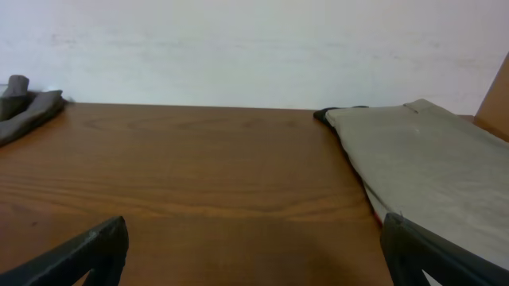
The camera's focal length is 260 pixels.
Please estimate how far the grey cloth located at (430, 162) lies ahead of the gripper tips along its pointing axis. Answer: Roughly 24.1cm.
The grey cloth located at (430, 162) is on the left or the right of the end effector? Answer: Right, as far as I can tell.
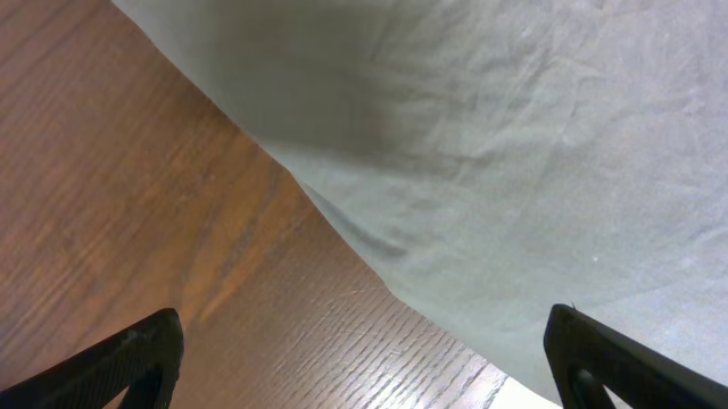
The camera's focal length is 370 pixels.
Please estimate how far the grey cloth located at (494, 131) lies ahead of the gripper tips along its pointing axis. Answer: Roughly 11.2cm.
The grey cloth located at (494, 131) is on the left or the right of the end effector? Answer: Right, as far as I can tell.
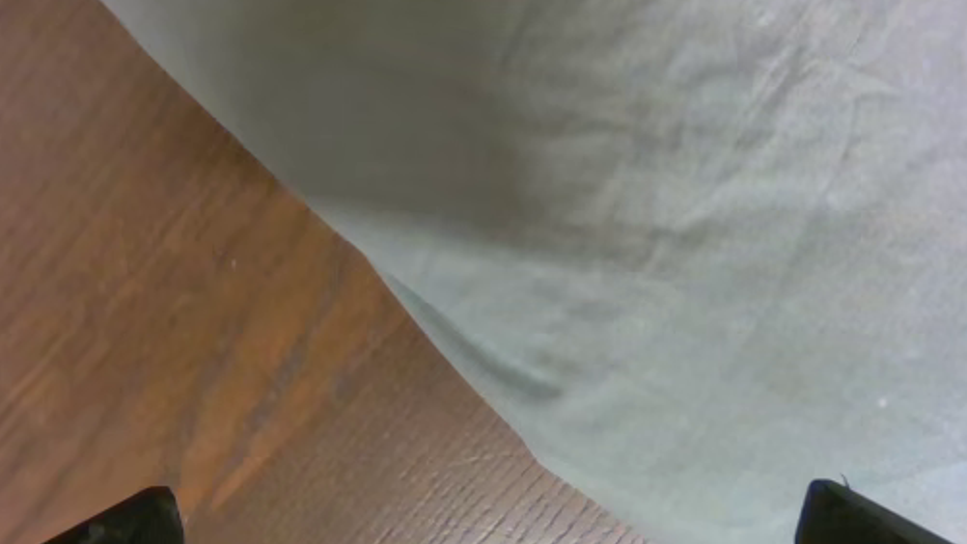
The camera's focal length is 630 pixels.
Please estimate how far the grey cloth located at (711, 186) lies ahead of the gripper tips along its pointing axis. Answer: Roughly 11.2cm.
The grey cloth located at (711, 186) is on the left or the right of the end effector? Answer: Right, as far as I can tell.
